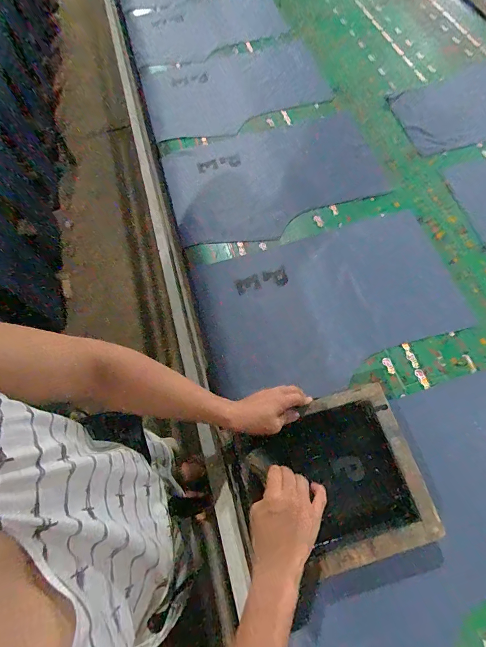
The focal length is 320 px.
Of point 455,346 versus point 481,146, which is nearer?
point 455,346

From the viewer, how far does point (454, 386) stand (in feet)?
2.04

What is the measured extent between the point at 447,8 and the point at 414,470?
150.3 cm

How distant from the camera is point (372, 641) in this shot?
0.47m

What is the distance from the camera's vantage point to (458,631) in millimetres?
476

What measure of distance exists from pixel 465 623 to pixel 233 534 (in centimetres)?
36.6

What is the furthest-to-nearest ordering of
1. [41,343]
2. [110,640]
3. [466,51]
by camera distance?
[466,51] > [41,343] > [110,640]

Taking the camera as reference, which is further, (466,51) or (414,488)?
(466,51)

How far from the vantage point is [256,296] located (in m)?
0.75

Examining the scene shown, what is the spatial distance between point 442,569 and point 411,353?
35.9 cm

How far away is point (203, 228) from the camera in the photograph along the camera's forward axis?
0.87 m

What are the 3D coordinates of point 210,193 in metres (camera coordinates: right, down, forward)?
(-0.083, -0.331, 0.813)

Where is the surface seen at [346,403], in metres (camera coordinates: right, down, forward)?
(0.184, 0.142, 0.572)

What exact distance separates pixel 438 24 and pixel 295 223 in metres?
1.08

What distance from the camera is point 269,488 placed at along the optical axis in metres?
0.43

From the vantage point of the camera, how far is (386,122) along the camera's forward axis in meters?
0.87

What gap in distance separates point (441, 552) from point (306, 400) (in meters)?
0.31

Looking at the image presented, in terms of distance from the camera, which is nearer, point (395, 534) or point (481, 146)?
point (395, 534)

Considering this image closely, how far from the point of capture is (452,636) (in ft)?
1.55

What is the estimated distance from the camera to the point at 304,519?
42.8cm

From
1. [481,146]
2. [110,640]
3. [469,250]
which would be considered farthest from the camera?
[481,146]

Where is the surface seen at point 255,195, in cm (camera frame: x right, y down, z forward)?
(3.3, -33.8, 84.3)

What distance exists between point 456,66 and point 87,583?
1.56 meters
